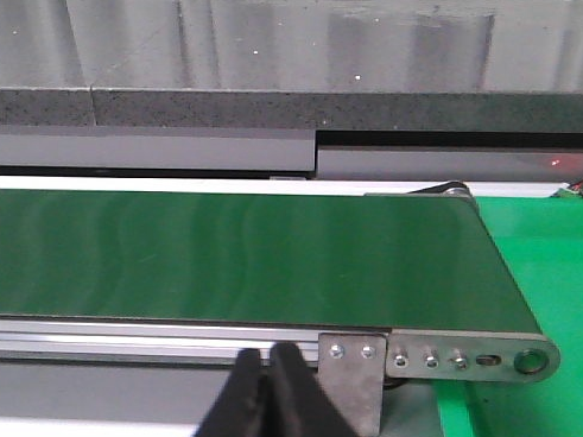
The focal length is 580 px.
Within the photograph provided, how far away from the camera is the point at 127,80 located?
596mm

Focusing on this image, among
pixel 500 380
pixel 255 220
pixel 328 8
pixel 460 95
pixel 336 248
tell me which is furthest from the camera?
pixel 328 8

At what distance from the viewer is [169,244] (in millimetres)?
365

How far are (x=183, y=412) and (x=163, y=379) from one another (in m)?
0.03

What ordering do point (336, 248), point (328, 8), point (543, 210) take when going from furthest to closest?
point (328, 8) → point (543, 210) → point (336, 248)

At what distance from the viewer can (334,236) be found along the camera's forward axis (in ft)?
1.23

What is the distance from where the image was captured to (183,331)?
297mm

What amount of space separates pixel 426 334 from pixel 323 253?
8.9cm

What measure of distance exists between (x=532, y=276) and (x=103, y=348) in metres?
0.33

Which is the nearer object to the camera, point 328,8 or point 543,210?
point 543,210

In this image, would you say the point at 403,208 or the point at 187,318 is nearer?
the point at 187,318

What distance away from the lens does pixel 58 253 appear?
353mm

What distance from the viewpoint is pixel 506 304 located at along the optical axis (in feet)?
1.03

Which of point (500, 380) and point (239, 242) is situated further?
point (239, 242)

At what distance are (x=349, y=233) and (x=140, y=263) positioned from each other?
133 mm

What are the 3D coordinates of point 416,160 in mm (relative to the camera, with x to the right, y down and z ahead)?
(129, -60, 619)

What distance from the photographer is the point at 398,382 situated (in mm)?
320

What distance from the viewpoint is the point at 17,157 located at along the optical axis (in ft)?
2.03

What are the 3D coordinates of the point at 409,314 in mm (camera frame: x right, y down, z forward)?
(60, 49, 304)

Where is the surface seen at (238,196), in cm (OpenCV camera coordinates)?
(-3.9, -1.6, 42.4)

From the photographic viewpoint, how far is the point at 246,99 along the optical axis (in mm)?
573

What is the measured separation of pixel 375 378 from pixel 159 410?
0.423 feet

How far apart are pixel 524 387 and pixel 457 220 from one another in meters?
0.11
